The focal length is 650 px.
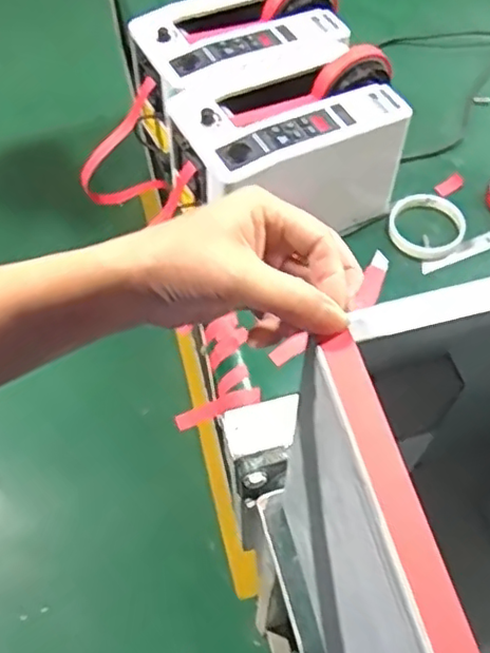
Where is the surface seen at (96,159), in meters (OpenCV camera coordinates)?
(-0.173, -0.196, 0.763)

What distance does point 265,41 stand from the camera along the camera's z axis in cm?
68.1

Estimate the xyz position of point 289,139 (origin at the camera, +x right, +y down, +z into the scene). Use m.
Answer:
(0.042, -0.175, 0.597)

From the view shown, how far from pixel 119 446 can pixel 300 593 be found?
93.0 cm

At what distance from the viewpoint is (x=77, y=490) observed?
54.20 inches

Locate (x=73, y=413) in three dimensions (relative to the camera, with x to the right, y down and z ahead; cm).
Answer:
(-37.0, 18.6, 143.5)

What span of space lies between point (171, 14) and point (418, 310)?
552mm

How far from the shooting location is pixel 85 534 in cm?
133.3

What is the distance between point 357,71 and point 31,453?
42.59 inches

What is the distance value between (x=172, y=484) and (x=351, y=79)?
956mm

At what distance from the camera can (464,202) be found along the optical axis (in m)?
0.744

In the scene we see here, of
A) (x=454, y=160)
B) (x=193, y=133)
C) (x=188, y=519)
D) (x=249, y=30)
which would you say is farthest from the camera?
(x=188, y=519)

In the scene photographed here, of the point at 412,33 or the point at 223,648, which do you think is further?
the point at 223,648

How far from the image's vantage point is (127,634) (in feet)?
4.023

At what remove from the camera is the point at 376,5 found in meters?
0.926

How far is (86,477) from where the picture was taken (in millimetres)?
1384

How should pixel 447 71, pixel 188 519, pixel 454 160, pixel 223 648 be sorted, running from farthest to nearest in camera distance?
pixel 188 519 → pixel 223 648 → pixel 447 71 → pixel 454 160

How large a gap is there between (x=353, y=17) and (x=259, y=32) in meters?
0.278

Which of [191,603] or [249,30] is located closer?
[249,30]

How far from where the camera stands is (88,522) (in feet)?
4.408

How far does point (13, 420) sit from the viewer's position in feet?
4.646

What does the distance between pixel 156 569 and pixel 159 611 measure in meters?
0.077
